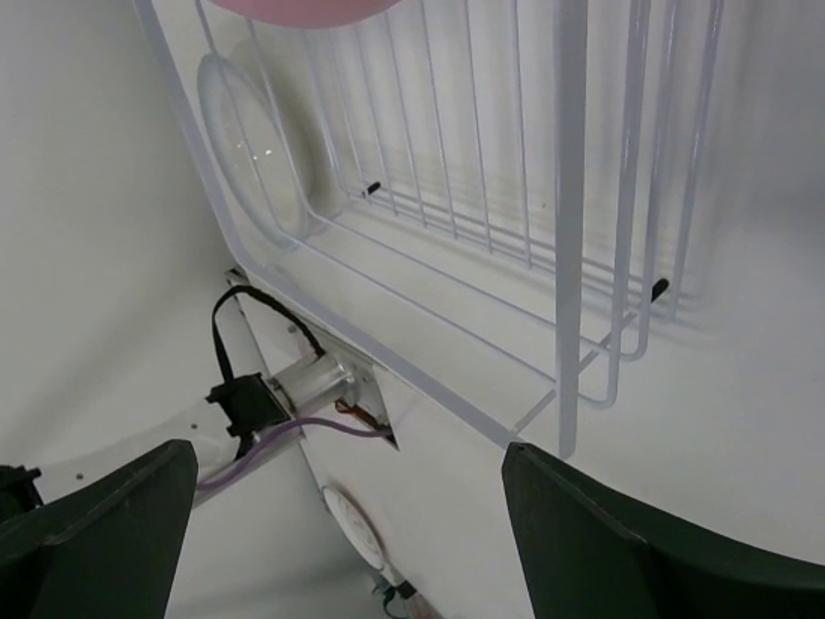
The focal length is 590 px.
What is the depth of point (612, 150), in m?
0.269
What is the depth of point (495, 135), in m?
0.325
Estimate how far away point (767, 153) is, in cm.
21.6
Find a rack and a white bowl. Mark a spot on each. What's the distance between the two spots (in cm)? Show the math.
Rack: pixel (499, 141), depth ≈ 32.4 cm
White bowl: pixel (272, 161), depth ≈ 56.4 cm
Difference across the image ≈ 17.4 cm
Depth difference = 56.4 − 32.4 = 24.0 cm
Total distance = √(difference across the image² + depth difference²) = √(17.4² + 24.0²) = 29.6 cm
